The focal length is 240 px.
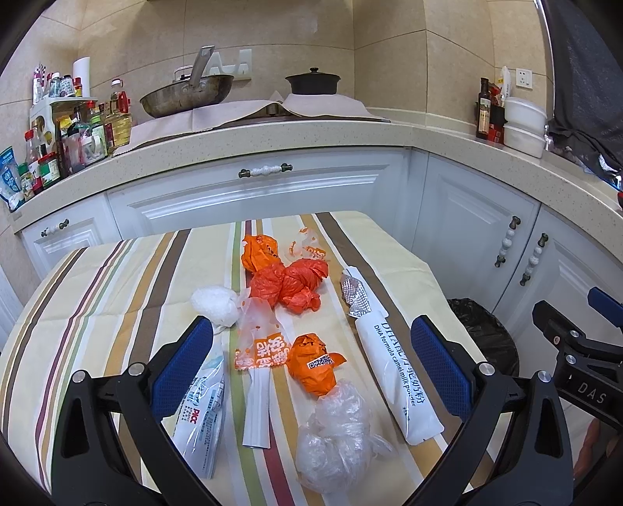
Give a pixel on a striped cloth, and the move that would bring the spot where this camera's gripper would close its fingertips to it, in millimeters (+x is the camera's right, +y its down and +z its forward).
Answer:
(117,296), offset (-297, 34, 142)

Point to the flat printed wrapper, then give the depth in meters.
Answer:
[203, 413], 0.139 meters

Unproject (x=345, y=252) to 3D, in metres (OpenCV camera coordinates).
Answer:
(0.049, 0.002, 0.360)

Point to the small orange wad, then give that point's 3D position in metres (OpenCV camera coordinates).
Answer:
(314, 366), at (0.001, 0.089, 0.171)

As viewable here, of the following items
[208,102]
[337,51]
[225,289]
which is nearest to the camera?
[225,289]

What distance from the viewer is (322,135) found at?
0.489 meters

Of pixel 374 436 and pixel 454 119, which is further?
pixel 454 119

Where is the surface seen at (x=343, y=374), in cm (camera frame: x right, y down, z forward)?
(2.8, 11.2, 19.7)

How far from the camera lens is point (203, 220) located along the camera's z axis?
521mm

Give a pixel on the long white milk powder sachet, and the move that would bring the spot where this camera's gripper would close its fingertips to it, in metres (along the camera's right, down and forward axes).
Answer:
(397,374), offset (0.070, 0.066, 0.040)

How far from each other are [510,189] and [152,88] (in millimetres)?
1236

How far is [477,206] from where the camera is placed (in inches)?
17.59

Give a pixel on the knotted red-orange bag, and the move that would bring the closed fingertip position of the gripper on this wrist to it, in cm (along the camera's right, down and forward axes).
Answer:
(288,284), offset (-2.5, 0.1, 12.5)

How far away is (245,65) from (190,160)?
61.8cm

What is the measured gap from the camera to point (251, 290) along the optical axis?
249 millimetres

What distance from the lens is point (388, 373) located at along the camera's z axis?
0.175 m

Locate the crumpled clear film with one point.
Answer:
[335, 432]

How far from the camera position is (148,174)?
1.314ft

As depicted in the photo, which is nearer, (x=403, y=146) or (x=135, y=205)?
(x=135, y=205)

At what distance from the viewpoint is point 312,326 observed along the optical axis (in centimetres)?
24.6

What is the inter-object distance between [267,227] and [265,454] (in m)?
0.364

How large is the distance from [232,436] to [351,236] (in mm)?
341

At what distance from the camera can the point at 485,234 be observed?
17.25 inches
